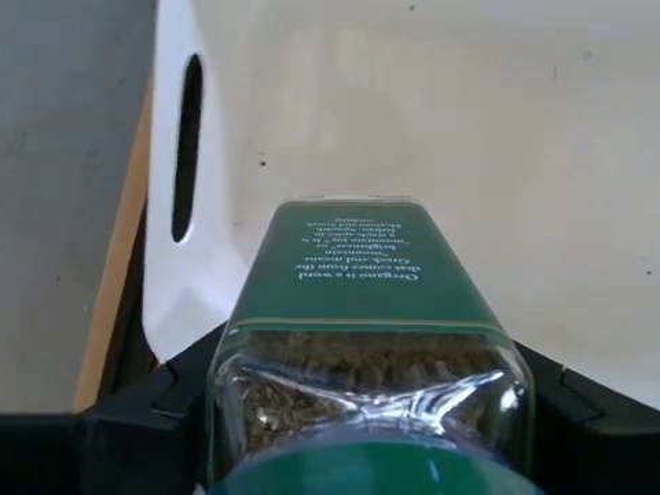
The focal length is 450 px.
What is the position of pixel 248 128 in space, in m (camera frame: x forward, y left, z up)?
(0.190, 0.035, 0.051)

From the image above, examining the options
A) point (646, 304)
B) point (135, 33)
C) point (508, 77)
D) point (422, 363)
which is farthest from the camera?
point (135, 33)

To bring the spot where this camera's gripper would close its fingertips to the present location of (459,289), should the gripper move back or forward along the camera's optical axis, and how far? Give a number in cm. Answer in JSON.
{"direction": "back", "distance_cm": 2.5}

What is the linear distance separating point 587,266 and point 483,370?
0.542 ft

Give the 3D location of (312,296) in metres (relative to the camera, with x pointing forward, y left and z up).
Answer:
(0.079, 0.003, -0.009)

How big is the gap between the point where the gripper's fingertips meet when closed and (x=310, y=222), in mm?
30

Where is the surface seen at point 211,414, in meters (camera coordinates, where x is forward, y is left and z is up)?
(0.063, 0.017, -0.024)

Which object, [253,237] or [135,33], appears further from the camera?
[135,33]

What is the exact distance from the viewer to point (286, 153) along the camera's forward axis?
7.56 inches

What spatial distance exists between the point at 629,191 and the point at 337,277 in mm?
165

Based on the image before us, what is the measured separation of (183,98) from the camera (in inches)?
7.33

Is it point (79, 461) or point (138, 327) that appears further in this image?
point (138, 327)

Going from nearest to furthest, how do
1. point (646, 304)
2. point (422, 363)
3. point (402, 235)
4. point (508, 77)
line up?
point (422, 363), point (402, 235), point (508, 77), point (646, 304)

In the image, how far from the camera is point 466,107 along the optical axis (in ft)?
0.61

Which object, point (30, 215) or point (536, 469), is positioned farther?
point (30, 215)

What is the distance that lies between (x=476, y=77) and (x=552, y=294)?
0.10 meters

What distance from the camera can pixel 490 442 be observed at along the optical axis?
0.204 feet

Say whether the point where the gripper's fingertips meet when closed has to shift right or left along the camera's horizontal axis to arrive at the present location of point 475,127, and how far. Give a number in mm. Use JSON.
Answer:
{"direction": "right", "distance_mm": 55}

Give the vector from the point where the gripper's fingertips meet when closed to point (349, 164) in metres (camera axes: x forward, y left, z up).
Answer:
(0.083, -0.004, 0.056)

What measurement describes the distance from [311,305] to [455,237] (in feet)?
0.45

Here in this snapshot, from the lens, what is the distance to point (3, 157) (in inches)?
33.00

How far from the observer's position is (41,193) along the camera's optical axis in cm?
85.1

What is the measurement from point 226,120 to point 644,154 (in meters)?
0.17

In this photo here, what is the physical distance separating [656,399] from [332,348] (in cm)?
22.6

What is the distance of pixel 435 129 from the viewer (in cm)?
18.8

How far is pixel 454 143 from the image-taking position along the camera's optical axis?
0.620 ft

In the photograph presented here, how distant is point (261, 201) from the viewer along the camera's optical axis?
0.20 meters
